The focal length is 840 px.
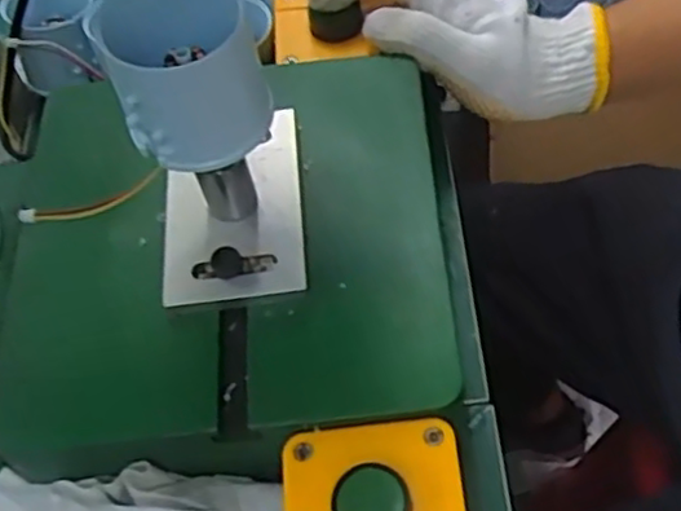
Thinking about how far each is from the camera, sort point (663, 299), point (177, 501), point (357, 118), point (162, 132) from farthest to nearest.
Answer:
1. point (663, 299)
2. point (357, 118)
3. point (177, 501)
4. point (162, 132)

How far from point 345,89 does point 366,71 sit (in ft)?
0.05

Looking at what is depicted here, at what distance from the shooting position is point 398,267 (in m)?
0.36

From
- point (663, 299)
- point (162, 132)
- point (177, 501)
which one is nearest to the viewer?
point (162, 132)

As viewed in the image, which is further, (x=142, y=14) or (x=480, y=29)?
(x=480, y=29)

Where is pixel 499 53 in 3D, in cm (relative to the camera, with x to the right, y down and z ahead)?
(8.2, -10.4, 42.3)

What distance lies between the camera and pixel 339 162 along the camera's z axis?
0.39m

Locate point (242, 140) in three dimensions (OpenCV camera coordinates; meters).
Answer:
(-0.036, -0.042, 0.306)

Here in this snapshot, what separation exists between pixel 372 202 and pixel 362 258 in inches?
1.19

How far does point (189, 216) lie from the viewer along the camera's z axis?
0.37 meters

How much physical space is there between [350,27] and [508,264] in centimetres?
26.7

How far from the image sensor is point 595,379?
623 mm

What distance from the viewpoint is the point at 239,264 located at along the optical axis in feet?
1.16

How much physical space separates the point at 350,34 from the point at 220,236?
14.5cm

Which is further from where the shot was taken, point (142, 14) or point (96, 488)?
point (96, 488)

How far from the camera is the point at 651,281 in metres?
0.62

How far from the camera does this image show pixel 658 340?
606 millimetres

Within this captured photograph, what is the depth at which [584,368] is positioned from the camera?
2.047 feet

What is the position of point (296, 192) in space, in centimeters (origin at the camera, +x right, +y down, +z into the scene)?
(-2.0, -2.8, 37.5)

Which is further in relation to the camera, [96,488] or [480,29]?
[480,29]

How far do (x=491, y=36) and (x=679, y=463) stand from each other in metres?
0.34

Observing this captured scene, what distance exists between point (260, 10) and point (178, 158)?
20.6 cm

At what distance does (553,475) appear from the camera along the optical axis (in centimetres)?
101.6
